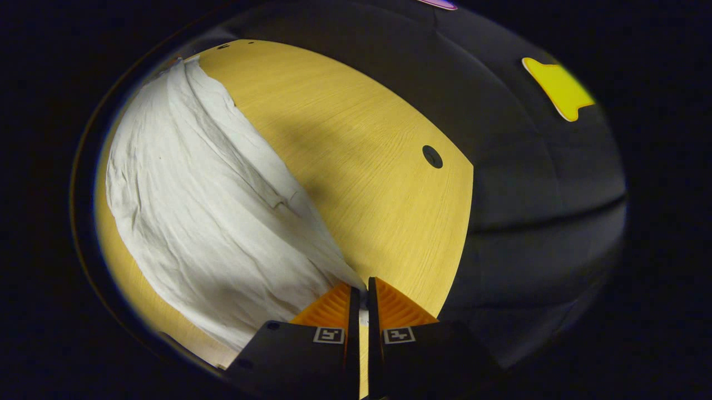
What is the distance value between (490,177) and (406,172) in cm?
36.8

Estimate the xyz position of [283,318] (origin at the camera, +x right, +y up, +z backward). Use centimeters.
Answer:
(-6.1, -10.8, -11.1)

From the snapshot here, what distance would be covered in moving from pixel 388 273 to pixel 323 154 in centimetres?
17.0

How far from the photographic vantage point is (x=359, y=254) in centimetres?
17.6

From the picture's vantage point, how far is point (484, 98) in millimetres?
259

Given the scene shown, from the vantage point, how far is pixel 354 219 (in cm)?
18.7

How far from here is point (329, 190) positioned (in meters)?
0.187

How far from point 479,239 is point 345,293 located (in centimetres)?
52.9

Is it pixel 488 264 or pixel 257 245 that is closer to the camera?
pixel 257 245

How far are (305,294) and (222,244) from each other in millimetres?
85

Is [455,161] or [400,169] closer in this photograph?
[400,169]

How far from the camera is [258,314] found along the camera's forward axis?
0.105 m

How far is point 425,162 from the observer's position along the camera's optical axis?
0.962 ft

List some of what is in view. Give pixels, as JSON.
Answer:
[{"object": "table", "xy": [361, 166]}, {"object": "trousers", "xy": [206, 216]}]

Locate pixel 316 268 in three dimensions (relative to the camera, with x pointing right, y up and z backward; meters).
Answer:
(-0.034, -0.061, -0.138)

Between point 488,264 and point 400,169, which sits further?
point 488,264

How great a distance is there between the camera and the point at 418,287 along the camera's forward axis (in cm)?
18.8

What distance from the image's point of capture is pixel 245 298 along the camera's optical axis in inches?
4.20
